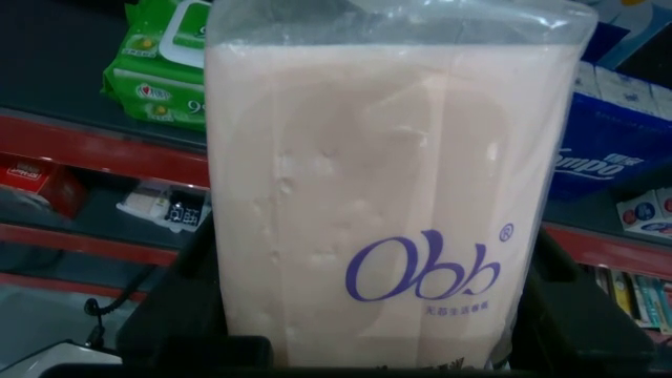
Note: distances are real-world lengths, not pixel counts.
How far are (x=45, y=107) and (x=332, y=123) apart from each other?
0.368 m

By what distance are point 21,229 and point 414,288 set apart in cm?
84.0

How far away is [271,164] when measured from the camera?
0.208ft

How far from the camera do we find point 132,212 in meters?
0.683

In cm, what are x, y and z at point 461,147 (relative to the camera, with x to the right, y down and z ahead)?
(2.3, -0.7, 6.1)

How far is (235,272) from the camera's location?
0.074m

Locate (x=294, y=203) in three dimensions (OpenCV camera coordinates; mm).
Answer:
(-7, 3, 65)

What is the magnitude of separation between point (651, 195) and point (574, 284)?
42.8cm

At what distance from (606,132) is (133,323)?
0.350 metres

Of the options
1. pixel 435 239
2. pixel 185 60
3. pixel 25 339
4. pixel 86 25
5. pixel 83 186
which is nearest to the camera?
pixel 435 239

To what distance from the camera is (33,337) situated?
0.941 metres

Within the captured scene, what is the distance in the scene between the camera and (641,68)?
1.249ft

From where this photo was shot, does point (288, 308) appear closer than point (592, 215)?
Yes

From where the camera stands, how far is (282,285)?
2.83 inches

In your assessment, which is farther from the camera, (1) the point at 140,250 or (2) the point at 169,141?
(1) the point at 140,250

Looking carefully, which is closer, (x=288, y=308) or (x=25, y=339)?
(x=288, y=308)

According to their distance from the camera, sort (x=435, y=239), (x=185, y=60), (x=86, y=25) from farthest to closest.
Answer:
(x=86, y=25) → (x=185, y=60) → (x=435, y=239)

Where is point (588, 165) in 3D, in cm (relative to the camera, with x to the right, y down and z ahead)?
(24.6, -2.1, 32.7)

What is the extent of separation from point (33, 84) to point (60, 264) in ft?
2.824

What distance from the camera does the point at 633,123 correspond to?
0.883ft

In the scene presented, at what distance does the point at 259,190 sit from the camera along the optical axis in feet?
0.215

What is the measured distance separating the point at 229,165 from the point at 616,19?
426 mm

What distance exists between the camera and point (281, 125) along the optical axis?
0.060m
